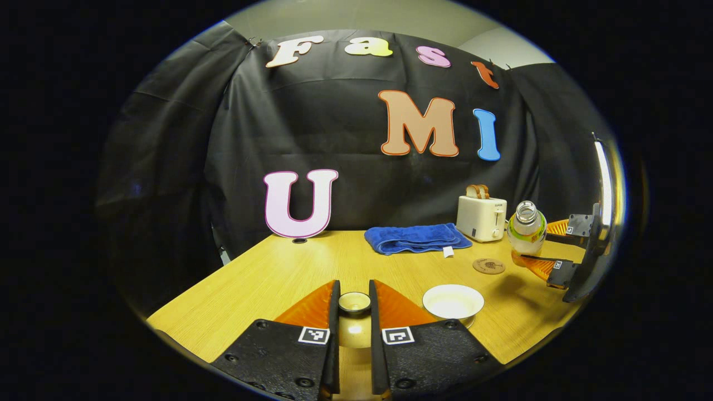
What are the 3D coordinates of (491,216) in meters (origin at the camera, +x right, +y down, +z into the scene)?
(0.476, 0.053, 0.497)

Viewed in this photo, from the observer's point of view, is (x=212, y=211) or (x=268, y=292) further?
(x=212, y=211)

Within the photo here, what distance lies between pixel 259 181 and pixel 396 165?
0.586m

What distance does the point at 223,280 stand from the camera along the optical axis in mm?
268

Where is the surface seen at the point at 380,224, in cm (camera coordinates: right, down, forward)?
(10.7, 10.2, 77.2)

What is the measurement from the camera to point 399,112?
2.021 ft

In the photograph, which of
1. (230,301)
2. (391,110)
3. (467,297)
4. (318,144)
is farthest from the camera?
(318,144)

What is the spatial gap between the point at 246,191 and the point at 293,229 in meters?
0.288

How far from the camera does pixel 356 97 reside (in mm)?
627

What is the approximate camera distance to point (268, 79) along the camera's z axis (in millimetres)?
611

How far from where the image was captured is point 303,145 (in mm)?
692

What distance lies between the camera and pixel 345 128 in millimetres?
670

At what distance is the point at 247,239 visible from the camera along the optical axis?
2.284ft

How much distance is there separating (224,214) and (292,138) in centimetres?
49.8

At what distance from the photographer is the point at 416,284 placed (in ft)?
1.042

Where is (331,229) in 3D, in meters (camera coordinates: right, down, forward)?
(-0.111, 0.130, 0.768)

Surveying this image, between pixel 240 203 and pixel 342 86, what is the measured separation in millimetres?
729

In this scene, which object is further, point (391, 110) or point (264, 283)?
point (391, 110)

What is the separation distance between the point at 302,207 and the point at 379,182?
348mm

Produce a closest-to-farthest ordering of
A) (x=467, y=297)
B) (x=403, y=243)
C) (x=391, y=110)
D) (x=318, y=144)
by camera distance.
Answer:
1. (x=467, y=297)
2. (x=403, y=243)
3. (x=391, y=110)
4. (x=318, y=144)

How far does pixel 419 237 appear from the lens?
56.4 cm

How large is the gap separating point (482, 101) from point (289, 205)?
3.808 feet

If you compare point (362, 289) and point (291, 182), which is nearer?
point (362, 289)
